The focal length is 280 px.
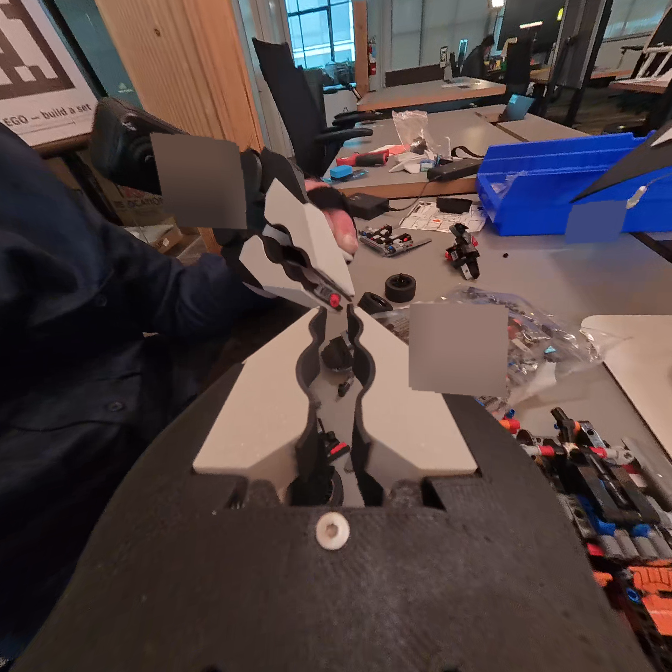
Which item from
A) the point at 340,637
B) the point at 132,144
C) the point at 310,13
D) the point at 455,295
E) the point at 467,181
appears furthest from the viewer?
the point at 310,13

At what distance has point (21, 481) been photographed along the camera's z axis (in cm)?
22.2

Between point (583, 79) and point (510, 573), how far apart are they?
1.853m

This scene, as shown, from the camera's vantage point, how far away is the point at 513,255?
0.462 metres

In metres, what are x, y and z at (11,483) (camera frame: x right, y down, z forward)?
(-0.251, 0.114, 0.218)

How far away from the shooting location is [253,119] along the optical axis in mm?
651

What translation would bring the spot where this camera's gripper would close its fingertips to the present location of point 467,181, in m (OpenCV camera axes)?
(0.307, -0.346, 0.507)

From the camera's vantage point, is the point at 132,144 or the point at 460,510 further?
the point at 132,144

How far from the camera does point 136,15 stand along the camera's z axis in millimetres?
475

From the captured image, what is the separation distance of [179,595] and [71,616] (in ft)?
0.057

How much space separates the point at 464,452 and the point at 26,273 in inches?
14.24

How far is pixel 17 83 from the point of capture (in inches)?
19.83

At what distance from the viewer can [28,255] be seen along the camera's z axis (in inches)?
9.57

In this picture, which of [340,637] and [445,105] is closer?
[340,637]

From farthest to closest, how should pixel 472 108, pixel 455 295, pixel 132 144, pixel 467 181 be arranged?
pixel 472 108, pixel 467 181, pixel 455 295, pixel 132 144

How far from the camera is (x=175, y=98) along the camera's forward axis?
1.790 feet

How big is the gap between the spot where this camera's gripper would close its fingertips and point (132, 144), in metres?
0.156

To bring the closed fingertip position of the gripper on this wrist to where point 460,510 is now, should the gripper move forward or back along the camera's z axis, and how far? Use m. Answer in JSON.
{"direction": "back", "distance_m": 0.096}

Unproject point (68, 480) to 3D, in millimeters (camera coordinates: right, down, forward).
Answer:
(-241, 131, 255)

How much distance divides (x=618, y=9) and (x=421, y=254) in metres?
6.983

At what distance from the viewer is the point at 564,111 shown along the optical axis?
3956 mm

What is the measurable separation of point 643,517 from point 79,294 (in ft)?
1.516

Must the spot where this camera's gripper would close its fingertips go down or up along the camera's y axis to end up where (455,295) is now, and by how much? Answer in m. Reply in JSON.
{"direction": "up", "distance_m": 0.041}

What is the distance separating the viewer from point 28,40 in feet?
1.648

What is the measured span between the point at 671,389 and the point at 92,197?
1.022 metres

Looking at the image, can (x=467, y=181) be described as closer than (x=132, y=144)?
No

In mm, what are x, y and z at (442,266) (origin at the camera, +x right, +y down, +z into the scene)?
(176, -114, 464)
